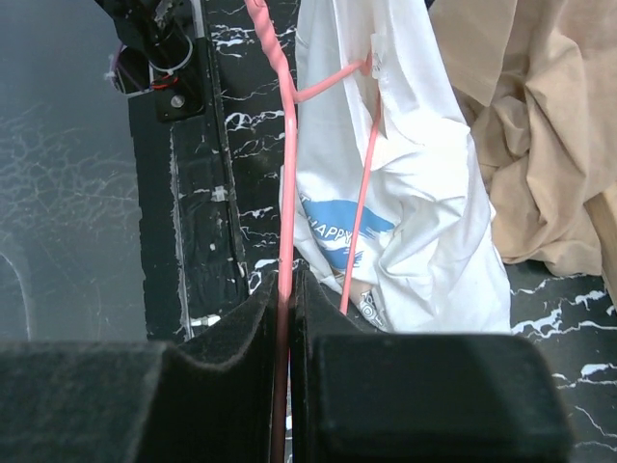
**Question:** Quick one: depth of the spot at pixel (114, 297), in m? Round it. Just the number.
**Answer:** 0.47

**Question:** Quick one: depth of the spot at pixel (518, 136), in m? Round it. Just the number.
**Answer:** 0.38

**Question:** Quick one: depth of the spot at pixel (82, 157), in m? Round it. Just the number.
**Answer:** 0.53

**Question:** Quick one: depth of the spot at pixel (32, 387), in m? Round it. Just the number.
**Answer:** 0.03

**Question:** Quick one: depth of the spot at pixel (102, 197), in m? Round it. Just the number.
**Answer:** 0.51

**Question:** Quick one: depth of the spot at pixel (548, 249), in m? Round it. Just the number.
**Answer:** 0.38

